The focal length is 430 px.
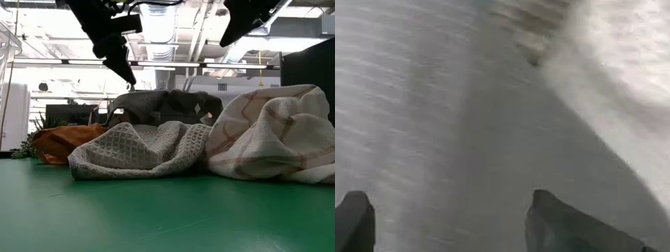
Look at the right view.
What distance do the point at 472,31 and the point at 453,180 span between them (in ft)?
0.160

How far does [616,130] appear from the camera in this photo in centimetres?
21.8

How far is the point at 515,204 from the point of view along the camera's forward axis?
0.146m

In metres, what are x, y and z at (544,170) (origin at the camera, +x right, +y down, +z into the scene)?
(0.013, 0.015, 0.150)

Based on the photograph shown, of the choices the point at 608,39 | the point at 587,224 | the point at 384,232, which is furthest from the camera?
the point at 608,39

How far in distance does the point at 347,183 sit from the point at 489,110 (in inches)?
2.04

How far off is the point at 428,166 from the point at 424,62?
0.033 metres

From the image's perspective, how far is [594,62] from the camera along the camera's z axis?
0.217 meters

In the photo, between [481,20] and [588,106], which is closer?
[481,20]

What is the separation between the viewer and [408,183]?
0.131 metres

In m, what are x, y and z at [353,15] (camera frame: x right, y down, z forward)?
(-0.052, -0.040, 0.146)

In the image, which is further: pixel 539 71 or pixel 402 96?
pixel 539 71

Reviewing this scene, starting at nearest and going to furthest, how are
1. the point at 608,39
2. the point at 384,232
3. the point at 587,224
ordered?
the point at 587,224
the point at 384,232
the point at 608,39

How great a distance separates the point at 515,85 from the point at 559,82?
77 mm

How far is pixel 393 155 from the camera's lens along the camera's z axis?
0.132m

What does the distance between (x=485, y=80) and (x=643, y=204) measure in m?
0.072

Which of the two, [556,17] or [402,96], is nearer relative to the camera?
[402,96]

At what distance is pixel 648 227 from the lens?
0.162m

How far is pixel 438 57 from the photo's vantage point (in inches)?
5.39

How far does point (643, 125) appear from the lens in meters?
0.219

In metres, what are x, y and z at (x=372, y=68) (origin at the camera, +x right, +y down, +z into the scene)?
(-0.043, -0.019, 0.138)

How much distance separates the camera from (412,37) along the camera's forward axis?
0.137 metres

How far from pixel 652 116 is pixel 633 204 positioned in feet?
0.221
